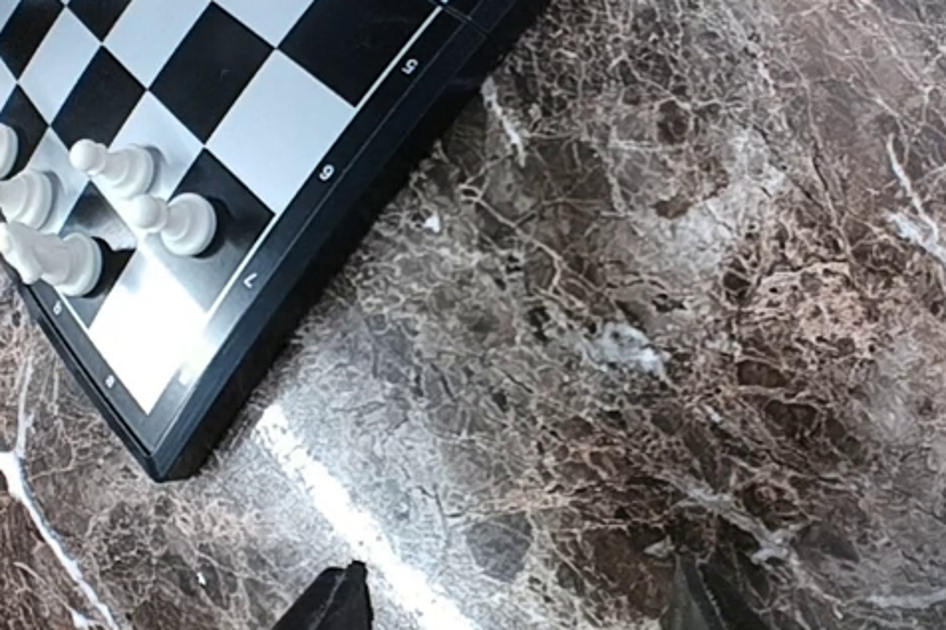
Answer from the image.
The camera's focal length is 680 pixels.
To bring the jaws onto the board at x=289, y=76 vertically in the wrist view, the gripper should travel 5.8 cm up.
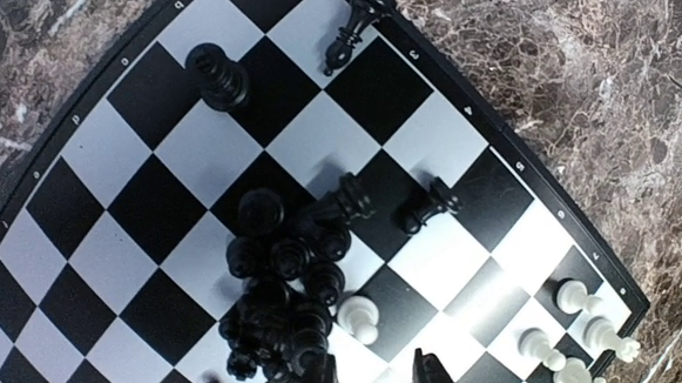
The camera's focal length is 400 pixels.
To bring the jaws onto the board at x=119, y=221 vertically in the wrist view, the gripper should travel 0.8 cm up.
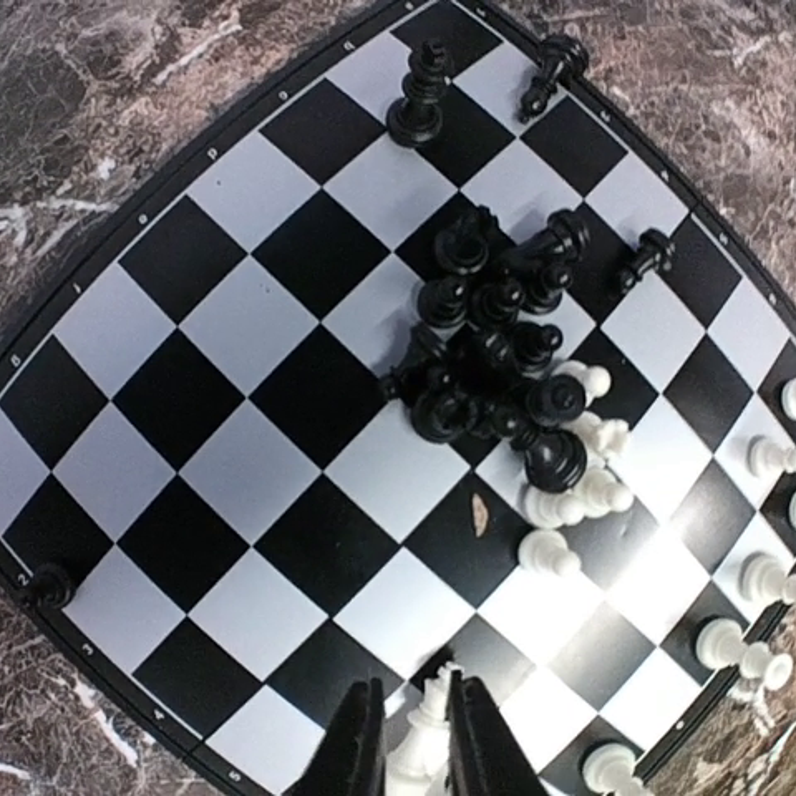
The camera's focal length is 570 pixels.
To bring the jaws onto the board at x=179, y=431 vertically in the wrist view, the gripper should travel 1.2 cm up.
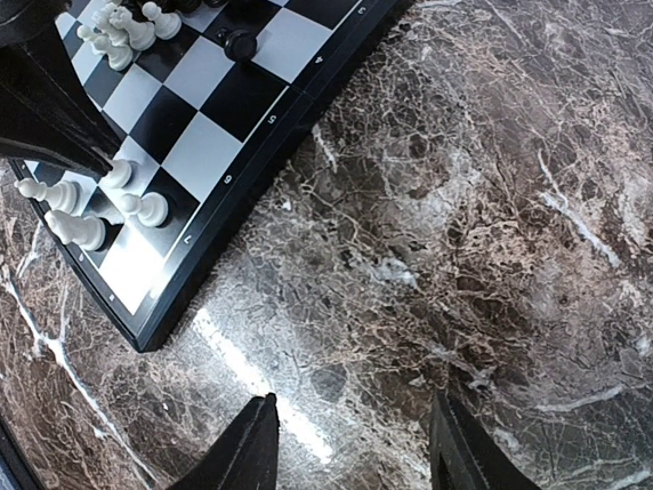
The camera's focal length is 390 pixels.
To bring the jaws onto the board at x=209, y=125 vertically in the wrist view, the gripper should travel 5.3 cm up.
